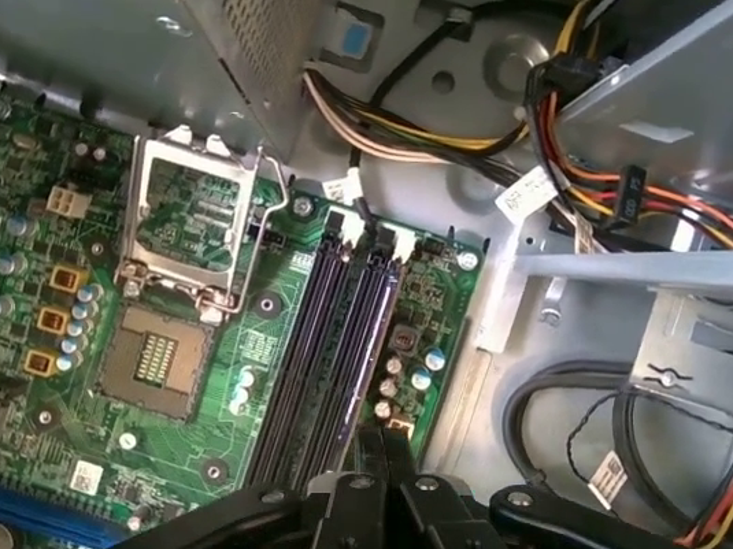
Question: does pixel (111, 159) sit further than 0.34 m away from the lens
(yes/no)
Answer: No

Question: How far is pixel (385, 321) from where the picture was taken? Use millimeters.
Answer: 211

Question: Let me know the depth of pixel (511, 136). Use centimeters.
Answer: 21.5

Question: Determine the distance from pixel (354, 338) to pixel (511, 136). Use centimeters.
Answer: 10.2

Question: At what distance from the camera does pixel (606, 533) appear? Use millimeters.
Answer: 95

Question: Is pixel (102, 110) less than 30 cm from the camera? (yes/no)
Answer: Yes

